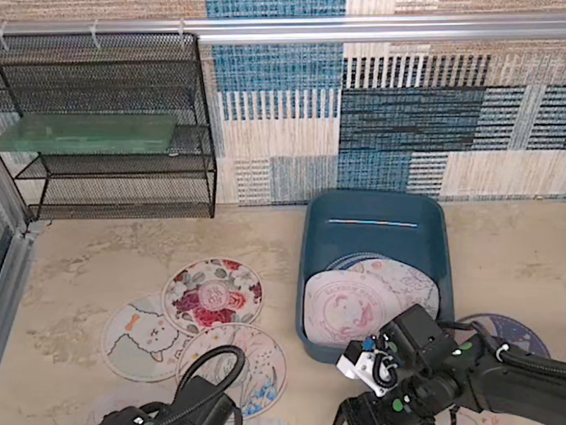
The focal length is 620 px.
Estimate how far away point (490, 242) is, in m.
1.194
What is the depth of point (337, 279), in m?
1.122
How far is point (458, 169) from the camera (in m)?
1.221
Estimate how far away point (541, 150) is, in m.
1.183
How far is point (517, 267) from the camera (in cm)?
113.8
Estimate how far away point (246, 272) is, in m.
1.129
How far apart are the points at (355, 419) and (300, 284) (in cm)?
30.7
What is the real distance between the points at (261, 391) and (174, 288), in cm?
26.3
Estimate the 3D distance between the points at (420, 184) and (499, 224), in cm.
17.3
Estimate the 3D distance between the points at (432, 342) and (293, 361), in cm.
31.4
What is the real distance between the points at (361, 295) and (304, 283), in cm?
10.4
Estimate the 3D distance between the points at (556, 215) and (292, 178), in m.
0.529
